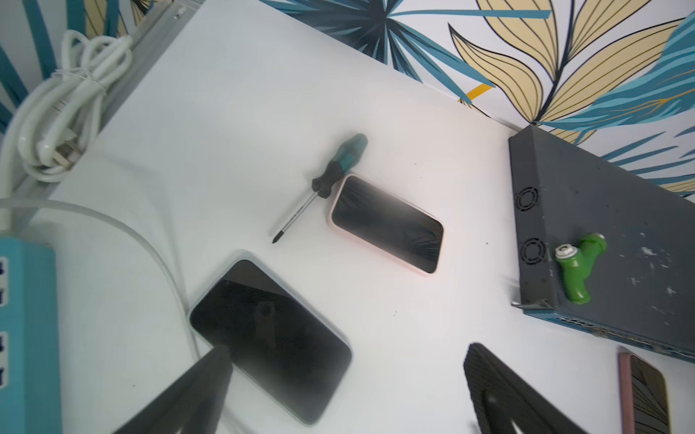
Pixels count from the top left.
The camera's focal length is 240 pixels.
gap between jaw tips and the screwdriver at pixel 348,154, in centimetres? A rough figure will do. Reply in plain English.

Approximately 23 cm.

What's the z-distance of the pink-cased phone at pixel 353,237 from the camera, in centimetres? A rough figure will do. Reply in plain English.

About 29 cm.

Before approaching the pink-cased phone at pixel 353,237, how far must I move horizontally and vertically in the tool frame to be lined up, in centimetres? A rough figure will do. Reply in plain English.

The gripper should go 1 cm to the right and 6 cm down.

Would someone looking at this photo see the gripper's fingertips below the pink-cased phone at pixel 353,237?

Yes.

